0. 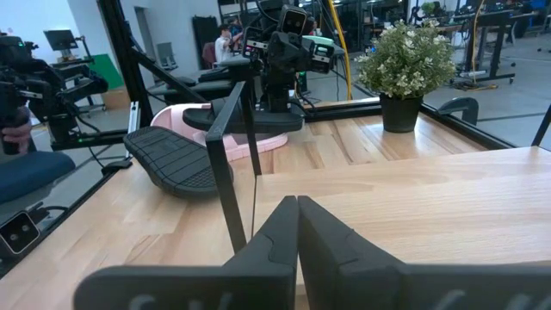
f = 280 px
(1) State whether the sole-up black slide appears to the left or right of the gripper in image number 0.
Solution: Left
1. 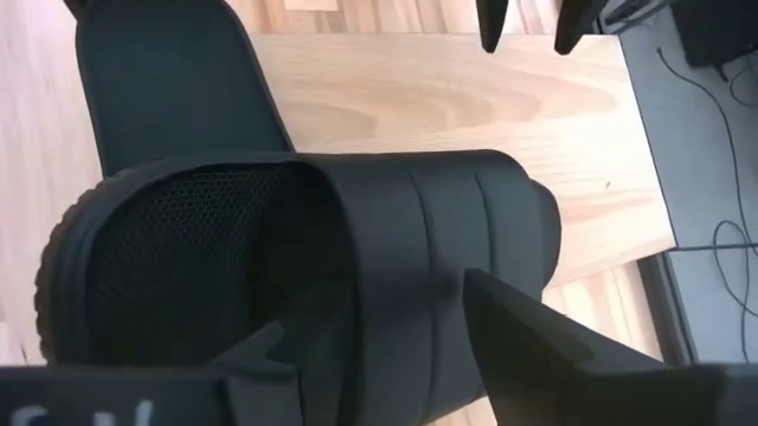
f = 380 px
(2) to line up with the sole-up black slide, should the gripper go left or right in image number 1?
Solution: Left
